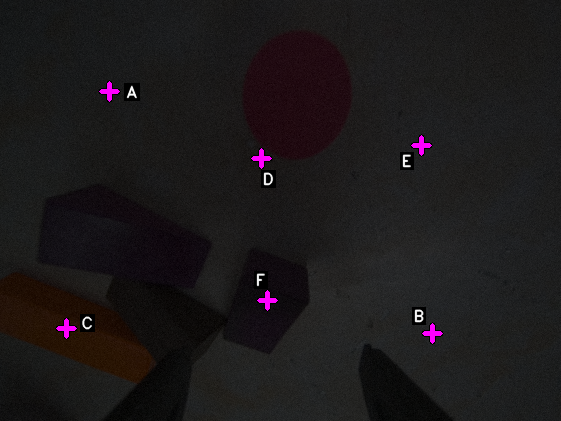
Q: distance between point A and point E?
The straight-line distance between point A and point E is 5in.
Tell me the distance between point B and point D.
The distance separating point B and point D is roughly 5in.
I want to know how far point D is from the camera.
From the look of it, point D is 4in from the camera.
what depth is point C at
Seen from the camera, point C lies at a depth of 5in.
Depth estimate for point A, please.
The distance between the lens and point A is 4in.
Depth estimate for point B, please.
Seen from the camera, point B lies at a depth of 5in.
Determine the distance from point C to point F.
From point C to point F it is 4in.
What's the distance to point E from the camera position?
Seen from the camera, point E lies at a depth of 4in.
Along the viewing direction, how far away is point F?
Point F has a depth from the camera of 4in.
